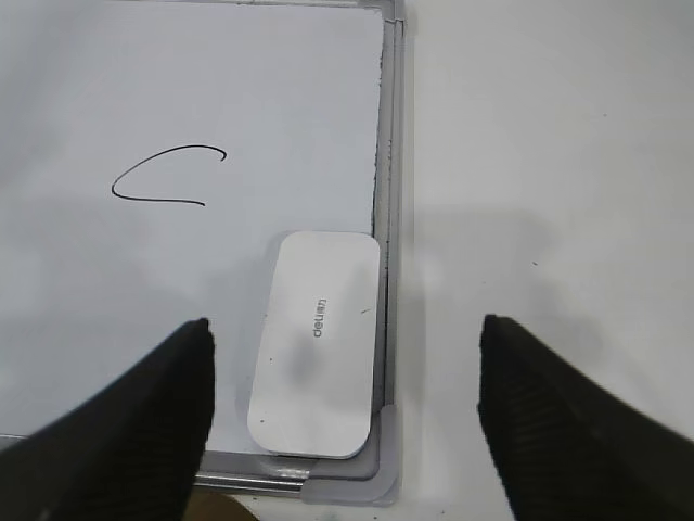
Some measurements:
**Question:** Would you say the eraser lies more than 400 millimetres from where the camera is? Answer yes or no. It may not be in the frame, in which case answer "not visible".
**Answer:** no

**Question:** Give me the range from the camera to point x=573, y=50. A rough figure will do.
**Answer:** 482 millimetres

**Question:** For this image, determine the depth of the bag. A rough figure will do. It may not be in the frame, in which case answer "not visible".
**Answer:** not visible

